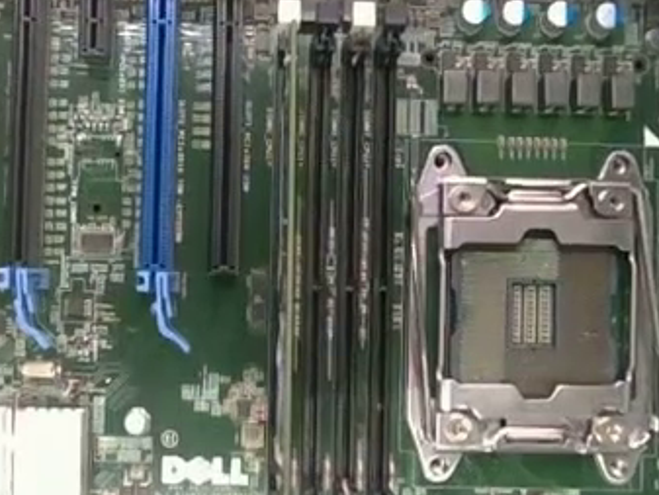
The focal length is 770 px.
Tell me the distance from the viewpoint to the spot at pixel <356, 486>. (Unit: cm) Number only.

23.4

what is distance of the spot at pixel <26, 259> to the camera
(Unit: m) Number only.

0.224

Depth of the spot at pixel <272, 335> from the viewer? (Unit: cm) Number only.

23.6

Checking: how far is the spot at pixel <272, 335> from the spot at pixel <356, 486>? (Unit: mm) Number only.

52

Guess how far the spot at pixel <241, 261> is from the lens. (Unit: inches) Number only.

9.3

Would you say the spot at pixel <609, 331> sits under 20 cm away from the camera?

no

